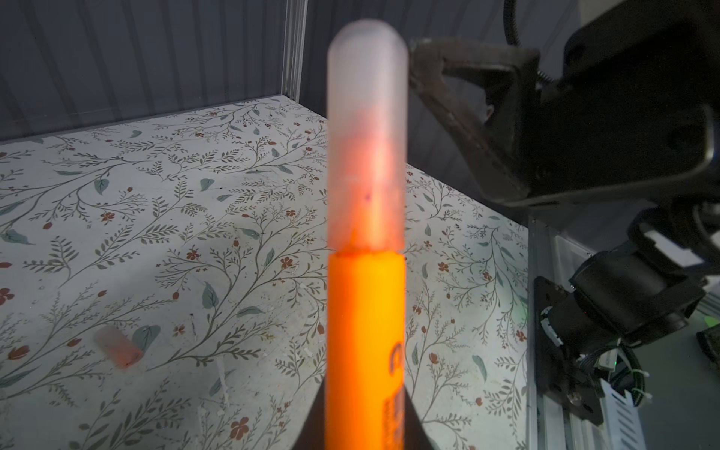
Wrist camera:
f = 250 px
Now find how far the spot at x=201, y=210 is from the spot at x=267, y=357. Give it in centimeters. 21.4 centimeters
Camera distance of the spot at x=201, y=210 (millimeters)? 345 millimeters
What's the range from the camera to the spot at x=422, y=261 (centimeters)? 39.4 centimeters
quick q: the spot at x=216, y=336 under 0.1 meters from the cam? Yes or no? no
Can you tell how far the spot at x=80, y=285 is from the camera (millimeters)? 242 millimeters
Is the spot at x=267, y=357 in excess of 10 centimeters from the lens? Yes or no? yes
